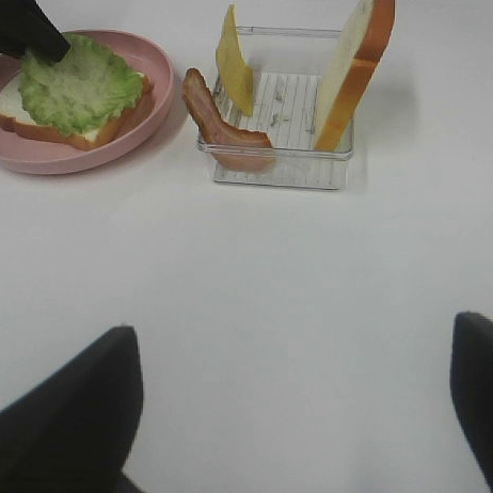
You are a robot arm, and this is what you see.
Operator: Of two statements, 'the bread at (365, 34) is left of the centre' and 'the bread at (365, 34) is right of the centre', which is true, the first or the second?
Robot: the second
Operator: Where, right or left, would the bread at (365, 34) be in a top-bottom flipped copy of the picture?
Robot: right
